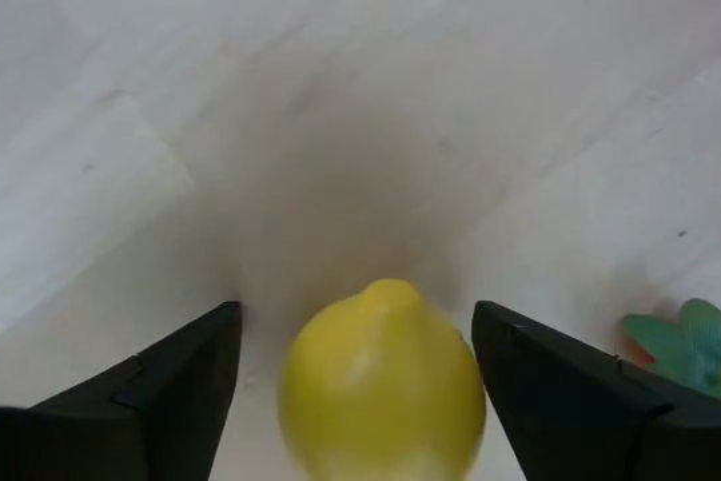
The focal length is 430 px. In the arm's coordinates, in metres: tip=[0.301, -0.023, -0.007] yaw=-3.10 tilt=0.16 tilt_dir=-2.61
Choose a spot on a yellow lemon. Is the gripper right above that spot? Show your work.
Yellow lemon: at (383, 381)
Where the gripper would land: (347, 319)
Offset right in the image ≈ 0.003 m
Offset up in the image ≈ -0.003 m
Image right, in the arm's axes = (cos(yaw), sin(yaw)) = (cos(-3.10), sin(-3.10)) = (-0.999, -0.042)
Image up, in the arm's axes = (-sin(yaw), cos(yaw)) = (0.042, -0.999)
Move = offset right * image right + offset up * image up = 0.003 * (-0.999, -0.042) + (-0.003) * (0.042, -0.999) = (-0.003, 0.003) m
New position = tip + move = (0.301, -0.023) + (-0.003, 0.003) = (0.298, -0.020) m
Distance to move = sqrt((-0.003)^2 + 0.003^2) = 0.004 m
Lined up (within 0.02 m)? 0.004 < 0.02, so yes
